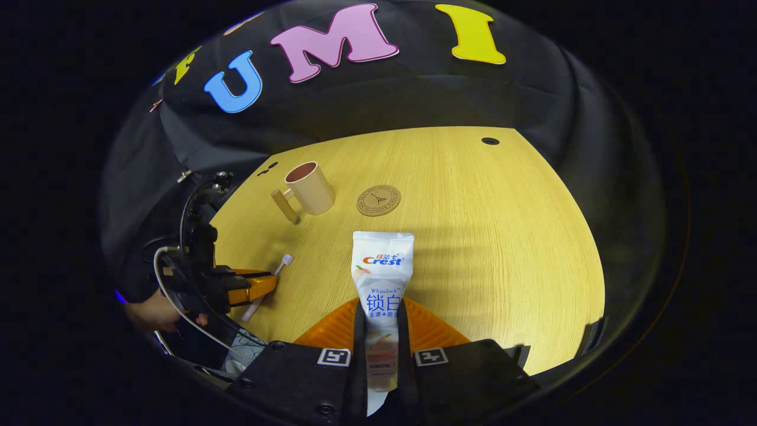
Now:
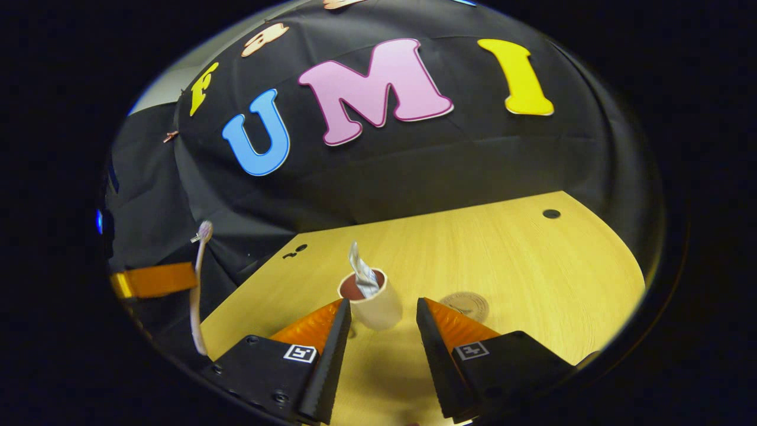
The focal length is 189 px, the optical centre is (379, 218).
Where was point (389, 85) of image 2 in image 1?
[344, 38]
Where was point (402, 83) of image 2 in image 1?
[356, 35]
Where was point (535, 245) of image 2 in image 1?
[458, 159]
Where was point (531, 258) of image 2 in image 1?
[449, 167]
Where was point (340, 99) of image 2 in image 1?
[304, 51]
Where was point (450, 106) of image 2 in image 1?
[396, 51]
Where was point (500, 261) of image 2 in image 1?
[421, 167]
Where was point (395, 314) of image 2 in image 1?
[327, 199]
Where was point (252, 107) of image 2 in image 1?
[230, 65]
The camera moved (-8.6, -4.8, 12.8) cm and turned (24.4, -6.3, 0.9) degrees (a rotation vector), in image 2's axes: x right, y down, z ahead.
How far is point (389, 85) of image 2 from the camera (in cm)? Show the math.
In image 1: (344, 38)
Lens distortion: too large to triangulate
Depth by eye ≈ 35.9 cm
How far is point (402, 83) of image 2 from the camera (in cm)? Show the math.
In image 1: (356, 35)
Lens distortion: too large to triangulate
Depth by eye ≈ 34.9 cm
